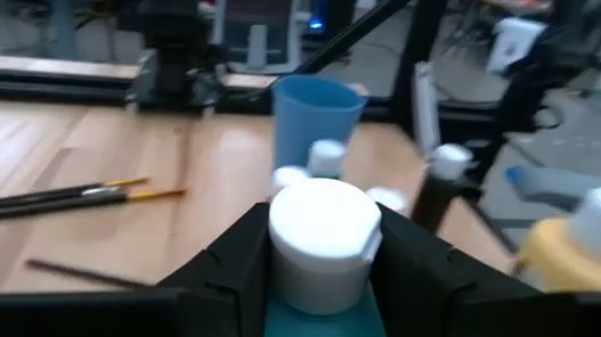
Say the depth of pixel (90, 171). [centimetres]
Depth: 38.8cm.
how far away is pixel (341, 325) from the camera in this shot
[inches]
3.5in from the camera.
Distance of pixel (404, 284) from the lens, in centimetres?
Close to 7.7cm.
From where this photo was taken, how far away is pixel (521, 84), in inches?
Roughly 25.5in.
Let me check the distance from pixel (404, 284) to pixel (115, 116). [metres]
They're about 0.514m apart.
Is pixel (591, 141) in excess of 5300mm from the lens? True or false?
false
